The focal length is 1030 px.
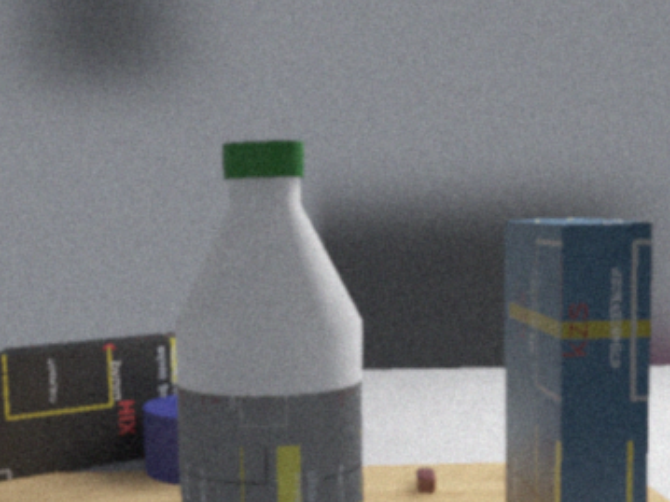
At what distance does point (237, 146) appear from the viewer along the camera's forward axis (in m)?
0.37

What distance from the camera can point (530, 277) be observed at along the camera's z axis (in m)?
0.47

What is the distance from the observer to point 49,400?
2.377 feet

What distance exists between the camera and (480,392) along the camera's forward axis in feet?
3.40

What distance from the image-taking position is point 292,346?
1.145 feet

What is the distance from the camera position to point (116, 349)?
2.472 feet

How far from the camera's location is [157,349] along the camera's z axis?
77.3 centimetres

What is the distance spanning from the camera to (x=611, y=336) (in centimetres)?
42.5

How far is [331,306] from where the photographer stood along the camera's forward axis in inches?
14.24
